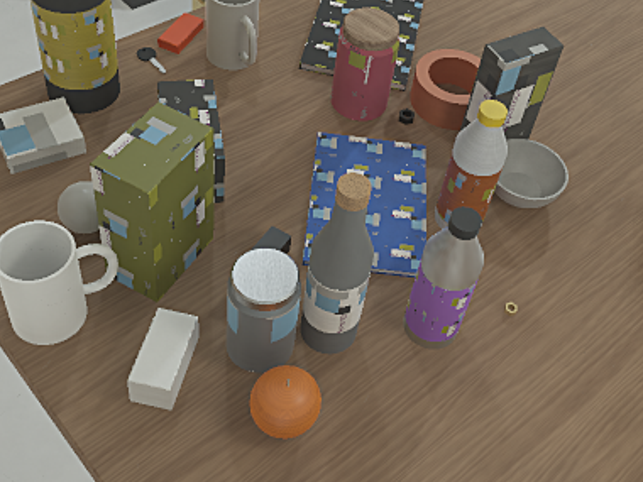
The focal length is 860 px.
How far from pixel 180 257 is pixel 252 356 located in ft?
0.468

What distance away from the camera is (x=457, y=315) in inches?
34.66

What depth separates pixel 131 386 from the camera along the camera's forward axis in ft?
2.747

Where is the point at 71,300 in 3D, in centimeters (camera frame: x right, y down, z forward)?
(-23.9, 5.6, 86.2)

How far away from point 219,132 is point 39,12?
24.1cm

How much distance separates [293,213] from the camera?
102.2cm

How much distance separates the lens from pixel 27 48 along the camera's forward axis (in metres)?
2.546

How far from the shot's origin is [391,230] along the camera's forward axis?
39.63 inches

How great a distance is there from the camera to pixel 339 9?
125.3 cm

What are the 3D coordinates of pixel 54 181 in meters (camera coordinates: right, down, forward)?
(-0.305, -0.069, 1.020)

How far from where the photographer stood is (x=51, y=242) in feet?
2.866

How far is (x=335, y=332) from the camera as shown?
2.881 ft

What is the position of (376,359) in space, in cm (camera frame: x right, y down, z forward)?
(5.8, 12.3, 91.2)

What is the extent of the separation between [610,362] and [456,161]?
0.904 feet

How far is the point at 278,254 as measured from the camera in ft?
2.711
